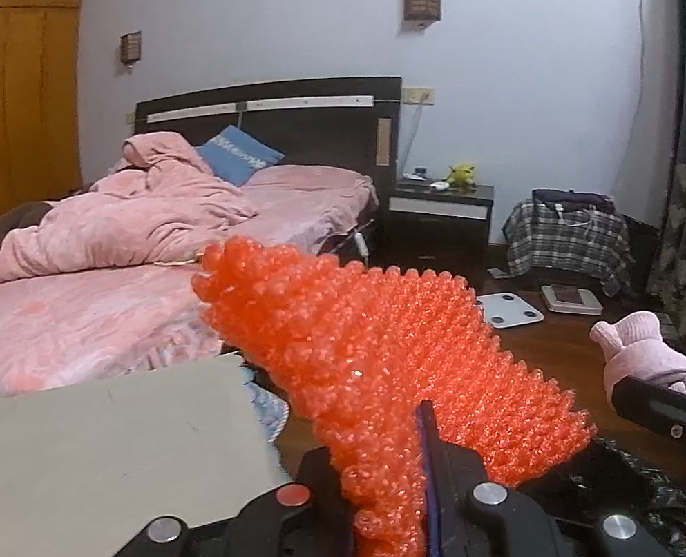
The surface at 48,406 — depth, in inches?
18.3 inches.
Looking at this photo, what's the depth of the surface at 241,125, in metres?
2.432 metres.
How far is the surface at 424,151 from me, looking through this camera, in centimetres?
219.0 centimetres.
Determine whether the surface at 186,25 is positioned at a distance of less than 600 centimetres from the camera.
Yes.
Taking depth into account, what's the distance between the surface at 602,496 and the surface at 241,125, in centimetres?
255.7 centimetres.
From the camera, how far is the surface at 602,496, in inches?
13.5 inches.
